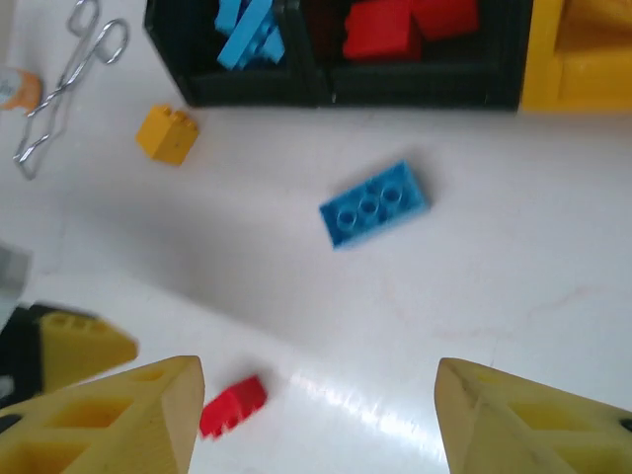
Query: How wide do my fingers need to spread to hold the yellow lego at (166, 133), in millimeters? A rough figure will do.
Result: 43 millimeters
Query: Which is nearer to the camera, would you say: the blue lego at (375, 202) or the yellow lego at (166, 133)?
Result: the blue lego
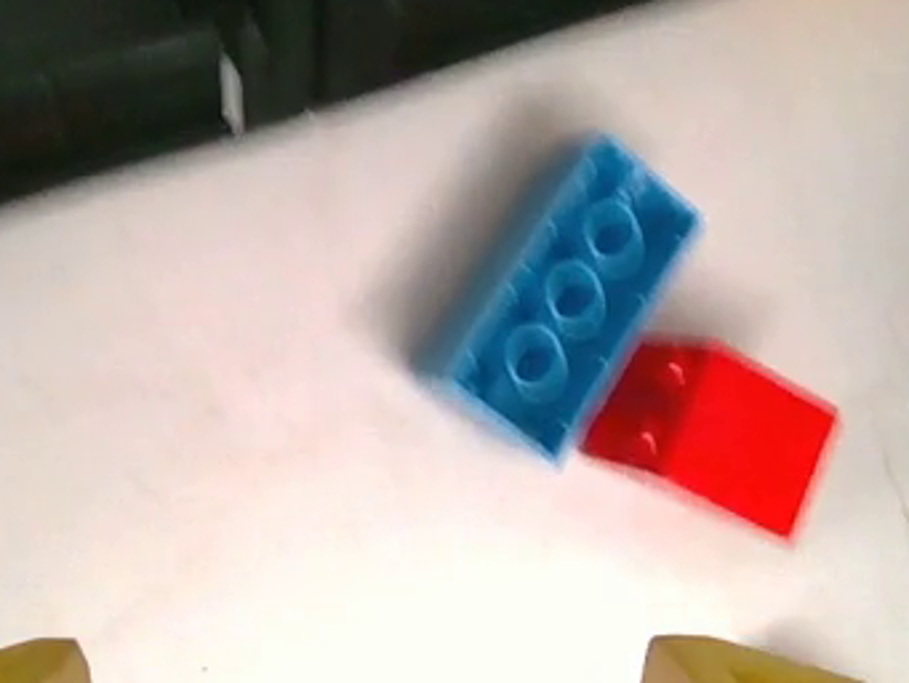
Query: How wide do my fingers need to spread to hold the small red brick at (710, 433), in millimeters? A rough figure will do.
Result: 32 millimeters
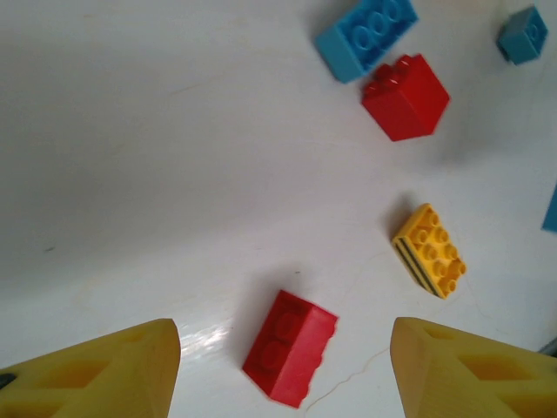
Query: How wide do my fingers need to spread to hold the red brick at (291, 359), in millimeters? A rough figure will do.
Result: 36 millimeters
